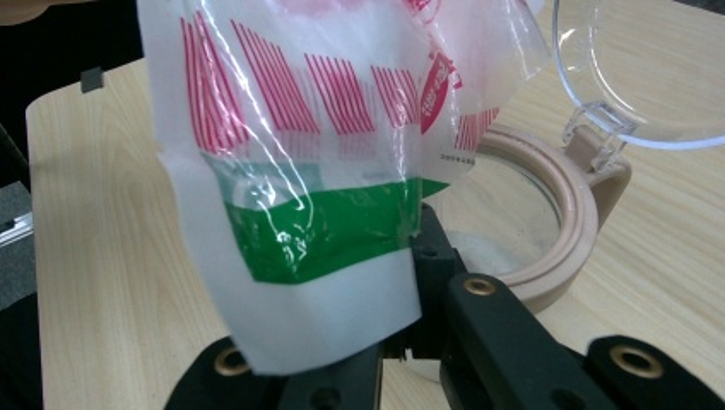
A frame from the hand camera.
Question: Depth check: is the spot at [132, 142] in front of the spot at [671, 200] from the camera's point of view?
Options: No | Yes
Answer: No

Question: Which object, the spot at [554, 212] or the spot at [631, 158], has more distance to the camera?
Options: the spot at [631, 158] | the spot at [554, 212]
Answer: the spot at [631, 158]

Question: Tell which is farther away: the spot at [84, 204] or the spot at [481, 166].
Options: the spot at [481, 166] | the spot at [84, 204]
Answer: the spot at [84, 204]

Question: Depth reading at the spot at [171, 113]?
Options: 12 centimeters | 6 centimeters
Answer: 6 centimeters

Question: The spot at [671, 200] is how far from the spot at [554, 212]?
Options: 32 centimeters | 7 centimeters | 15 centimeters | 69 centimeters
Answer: 15 centimeters

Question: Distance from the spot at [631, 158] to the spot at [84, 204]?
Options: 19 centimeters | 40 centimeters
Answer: 40 centimeters

